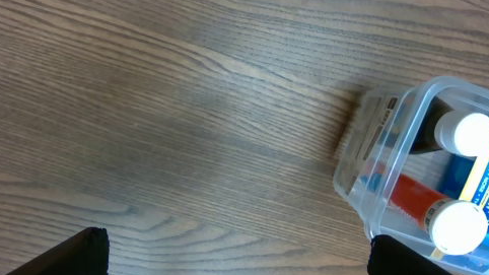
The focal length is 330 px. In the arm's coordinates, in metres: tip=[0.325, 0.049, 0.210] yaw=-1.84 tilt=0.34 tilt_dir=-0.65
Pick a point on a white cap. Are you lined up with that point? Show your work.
White cap: pixel (465, 129)
Spot straight below the gripper: (206, 133)
Error right in the picture ≈ 0.163 m
Error up in the picture ≈ 0.018 m
Picture right, in the arm's axes = (cos(yaw), sin(yaw)) = (cos(-1.84), sin(-1.84)) = (-0.266, -0.964)
Picture up, in the arm's axes = (-sin(yaw), cos(yaw)) = (0.964, -0.266)
Move = error right × picture right + error up × picture up = 0.163 × (-0.266, -0.964) + 0.018 × (0.964, -0.266) = (-0.026, -0.162) m
Goal = tip + move = (0.325, 0.049) + (-0.026, -0.162) = (0.299, -0.113) m
Length of the move = √((-0.026)² + (-0.162)²) = 0.164 m
Lined up (within 0.02 m)? 0.164 ≥ 0.02, so no
